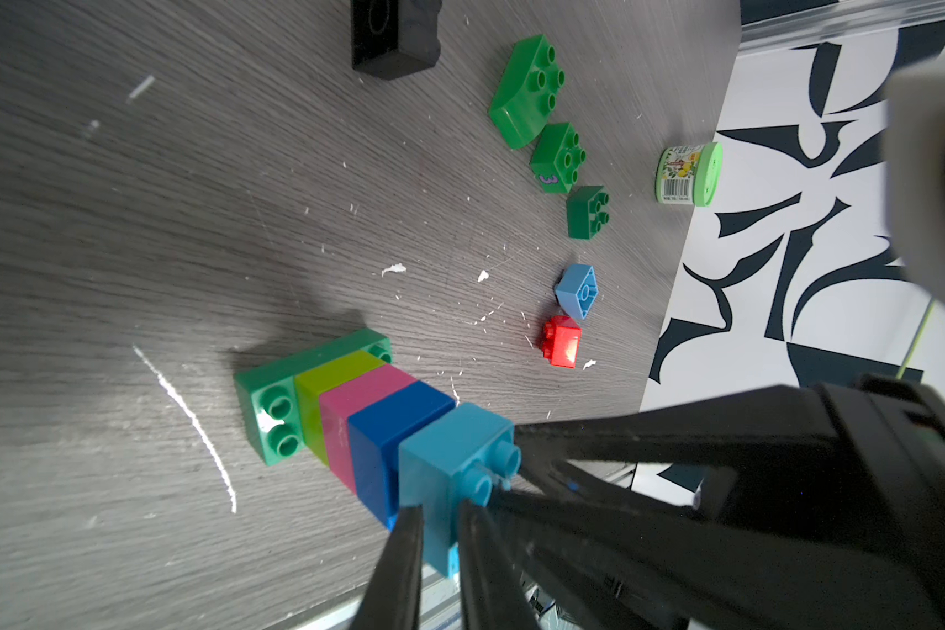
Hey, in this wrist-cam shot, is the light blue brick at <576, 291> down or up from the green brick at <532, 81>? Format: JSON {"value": "down"}
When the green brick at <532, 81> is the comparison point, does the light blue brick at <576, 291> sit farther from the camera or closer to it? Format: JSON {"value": "farther"}
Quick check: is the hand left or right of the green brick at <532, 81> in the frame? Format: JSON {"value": "left"}
